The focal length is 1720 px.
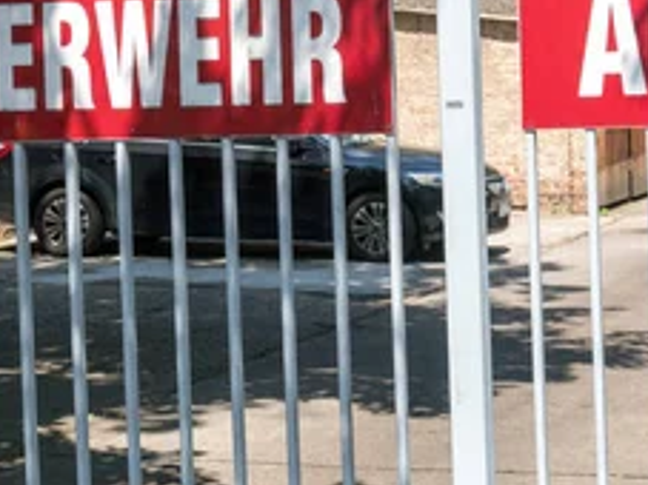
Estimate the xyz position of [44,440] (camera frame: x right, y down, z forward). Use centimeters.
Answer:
(-133, 95, 851)

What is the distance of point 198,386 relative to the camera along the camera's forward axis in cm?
999

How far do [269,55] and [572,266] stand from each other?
12.4 metres

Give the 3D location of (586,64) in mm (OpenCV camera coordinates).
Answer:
(670, -456, 4340)

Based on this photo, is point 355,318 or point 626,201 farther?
point 626,201

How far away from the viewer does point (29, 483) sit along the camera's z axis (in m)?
4.92

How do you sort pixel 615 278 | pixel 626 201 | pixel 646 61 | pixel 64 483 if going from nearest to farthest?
pixel 646 61 → pixel 64 483 → pixel 615 278 → pixel 626 201

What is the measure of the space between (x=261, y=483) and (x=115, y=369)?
3.42m

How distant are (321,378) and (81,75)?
5.84 metres

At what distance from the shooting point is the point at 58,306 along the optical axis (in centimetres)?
1344

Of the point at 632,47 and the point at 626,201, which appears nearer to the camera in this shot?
the point at 632,47

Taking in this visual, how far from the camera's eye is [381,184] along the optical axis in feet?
55.0

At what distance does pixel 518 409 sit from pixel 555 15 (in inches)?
194

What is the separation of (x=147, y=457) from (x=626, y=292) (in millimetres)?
6804

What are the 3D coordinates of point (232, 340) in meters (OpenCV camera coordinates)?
(-0.24, 0.26, 4.71)

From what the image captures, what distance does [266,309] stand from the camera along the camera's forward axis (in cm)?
1310

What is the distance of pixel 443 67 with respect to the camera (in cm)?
450

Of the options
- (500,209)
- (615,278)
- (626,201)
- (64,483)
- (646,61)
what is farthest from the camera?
(626,201)

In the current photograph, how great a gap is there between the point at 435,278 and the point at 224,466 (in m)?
7.88

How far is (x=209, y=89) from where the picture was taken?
4704 millimetres

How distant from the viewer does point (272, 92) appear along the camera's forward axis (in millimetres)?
4638

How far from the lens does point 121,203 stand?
4840mm

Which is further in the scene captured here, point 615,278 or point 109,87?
point 615,278
